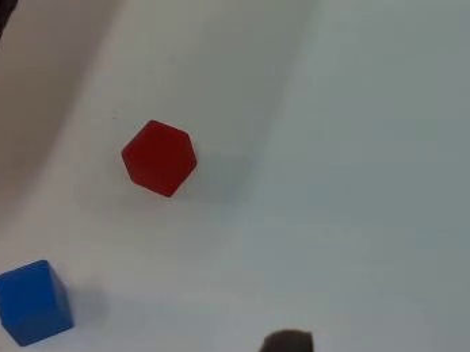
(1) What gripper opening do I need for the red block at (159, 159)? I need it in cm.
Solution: ~3.9 cm.
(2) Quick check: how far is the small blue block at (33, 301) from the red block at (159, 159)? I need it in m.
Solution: ~0.106 m.
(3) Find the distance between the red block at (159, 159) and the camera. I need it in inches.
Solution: ~18.8 in.
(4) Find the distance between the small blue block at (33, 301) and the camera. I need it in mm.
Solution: ~417 mm.
